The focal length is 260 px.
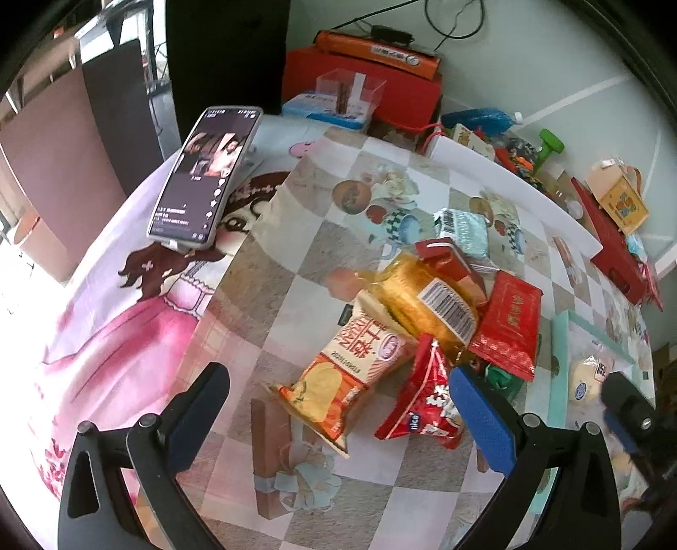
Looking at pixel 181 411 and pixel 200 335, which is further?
pixel 200 335

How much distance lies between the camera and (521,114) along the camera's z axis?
0.412m

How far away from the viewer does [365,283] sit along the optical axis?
18.8cm

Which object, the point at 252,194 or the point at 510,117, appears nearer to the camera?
the point at 252,194

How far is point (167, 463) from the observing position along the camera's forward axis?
0.161ft

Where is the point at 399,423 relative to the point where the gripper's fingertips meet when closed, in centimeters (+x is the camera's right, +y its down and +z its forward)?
(3.7, 4.3, 0.5)

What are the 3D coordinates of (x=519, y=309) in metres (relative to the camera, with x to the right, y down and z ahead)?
(0.160, 0.016, 0.187)

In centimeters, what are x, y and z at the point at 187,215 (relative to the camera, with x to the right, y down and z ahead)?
(-13.5, -6.7, 19.8)

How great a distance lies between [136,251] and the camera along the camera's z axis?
0.191m

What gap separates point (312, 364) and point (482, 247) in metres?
0.186

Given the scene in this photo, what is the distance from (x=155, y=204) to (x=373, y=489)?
1.079 feet

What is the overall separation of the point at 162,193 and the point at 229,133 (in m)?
0.090

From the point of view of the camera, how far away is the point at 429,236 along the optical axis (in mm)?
254

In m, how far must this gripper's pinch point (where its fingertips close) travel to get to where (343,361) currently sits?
0.023

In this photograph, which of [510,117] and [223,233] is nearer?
[223,233]

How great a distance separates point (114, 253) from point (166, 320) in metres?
0.103

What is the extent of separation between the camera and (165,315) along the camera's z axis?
174 millimetres

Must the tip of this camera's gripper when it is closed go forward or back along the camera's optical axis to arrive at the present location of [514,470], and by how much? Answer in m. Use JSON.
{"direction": "back", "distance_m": 0.087}

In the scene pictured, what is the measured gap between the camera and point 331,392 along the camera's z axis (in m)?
0.141

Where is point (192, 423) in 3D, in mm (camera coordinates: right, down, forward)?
(-49, 44, 69)

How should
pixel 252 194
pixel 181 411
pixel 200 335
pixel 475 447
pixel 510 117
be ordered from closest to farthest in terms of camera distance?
pixel 181 411 → pixel 200 335 → pixel 475 447 → pixel 252 194 → pixel 510 117

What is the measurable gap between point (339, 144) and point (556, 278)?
350 mm

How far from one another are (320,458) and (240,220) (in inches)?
8.23

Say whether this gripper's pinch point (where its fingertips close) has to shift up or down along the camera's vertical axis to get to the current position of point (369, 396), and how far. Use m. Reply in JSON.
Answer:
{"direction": "down", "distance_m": 0.029}

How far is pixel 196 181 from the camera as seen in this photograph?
7.99 inches

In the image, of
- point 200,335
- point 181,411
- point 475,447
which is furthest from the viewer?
point 475,447

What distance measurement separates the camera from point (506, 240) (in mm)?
277
